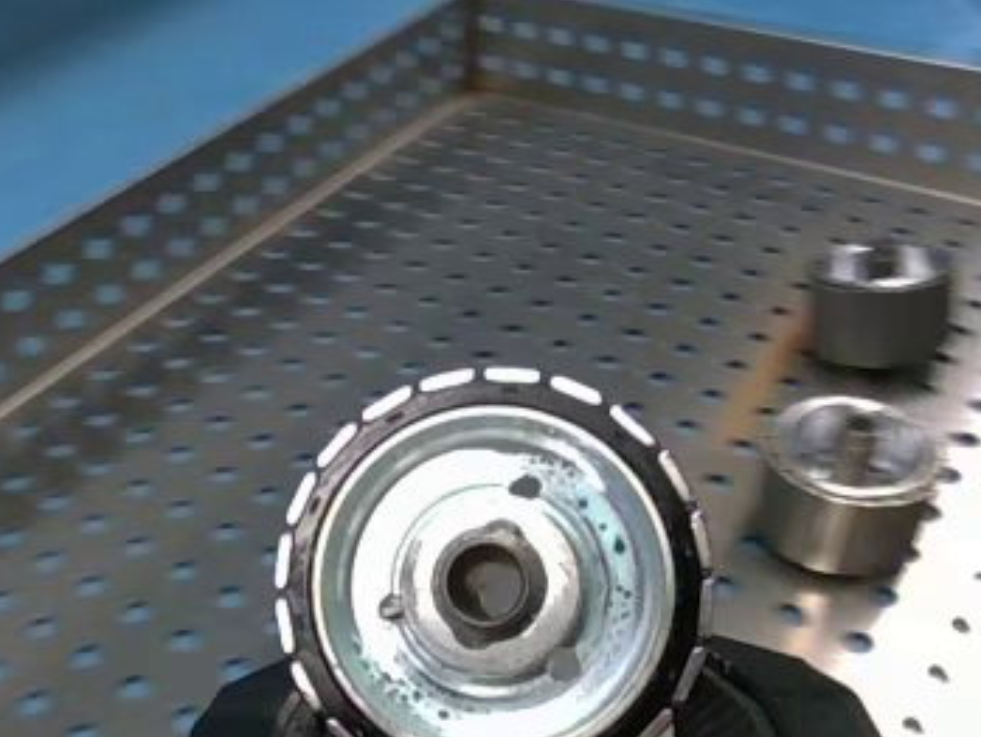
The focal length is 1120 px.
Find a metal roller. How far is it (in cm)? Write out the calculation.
Pixel: (850, 462)
Opposite edges: (765, 477), (932, 496)
Size in pixels = √((932 − 765)² + (496 − 477)²) = 168 px
Real size ≈ 3.5 cm
Depth = focal length × real size ÷ size in pixels = 1120 × 3.5 ÷ 168 = 23.3 cm
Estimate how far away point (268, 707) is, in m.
0.089
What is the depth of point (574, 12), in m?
0.397
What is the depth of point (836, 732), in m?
0.077
